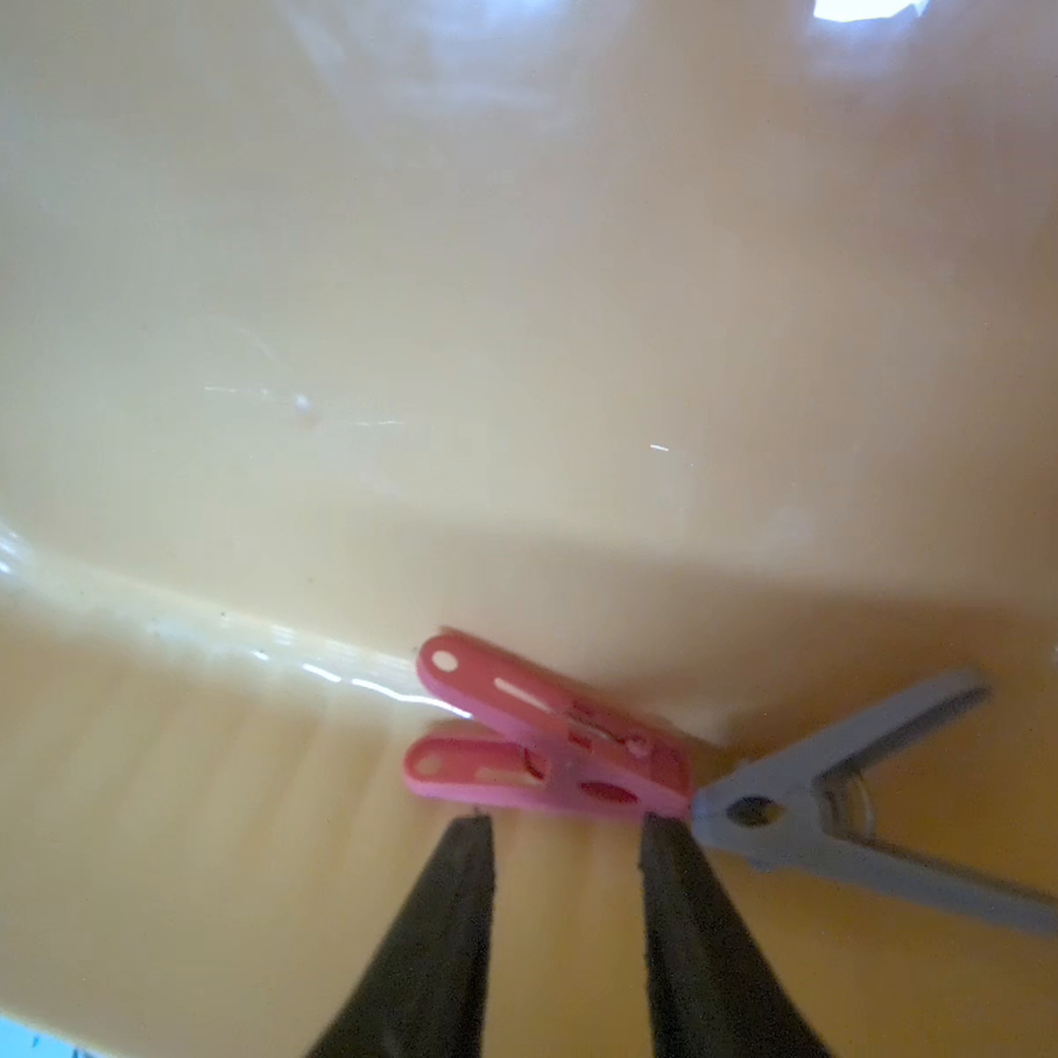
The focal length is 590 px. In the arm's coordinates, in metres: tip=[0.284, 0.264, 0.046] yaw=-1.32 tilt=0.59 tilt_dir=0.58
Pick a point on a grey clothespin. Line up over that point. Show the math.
Grey clothespin: at (774, 813)
Spot straight below the gripper: (591, 804)
Gap right in the picture: about 0.035 m
Gap up in the picture: about 0.000 m
Picture right, in the arm's axes = (cos(yaw), sin(yaw)) = (cos(-1.32), sin(-1.32)) = (0.248, -0.969)
Picture up, in the arm's axes = (-sin(yaw), cos(yaw)) = (0.969, 0.248)
Move = gap right * picture right + gap up * picture up = 0.035 * (0.248, -0.969) + 0.000 * (0.969, 0.248) = (0.009, -0.034) m
Goal = tip + move = (0.284, 0.264) + (0.009, -0.034) = (0.293, 0.230) m
Distance to move = sqrt(0.009^2 + (-0.034)^2) = 0.035 m
Already lined up (within 0.02 m)? 0.035 >= 0.02, so no
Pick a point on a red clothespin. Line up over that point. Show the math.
Red clothespin: at (562, 755)
Spot straight below the gripper: (591, 804)
Gap right in the picture: about -0.006 m
Gap up in the picture: about 0.010 m
Picture right, in the arm's axes = (cos(yaw), sin(yaw)) = (cos(-1.32), sin(-1.32)) = (0.248, -0.969)
Picture up, in the arm's axes = (-sin(yaw), cos(yaw)) = (0.969, 0.248)
Move = gap right * picture right + gap up * picture up = -0.006 * (0.248, -0.969) + 0.010 * (0.969, 0.248) = (0.008, 0.008) m
Goal = tip + move = (0.284, 0.264) + (0.008, 0.008) = (0.292, 0.272) m
Distance to move = sqrt(0.008^2 + 0.008^2) = 0.011 m
Already lined up (within 0.02 m)? 0.011 < 0.02, so yes
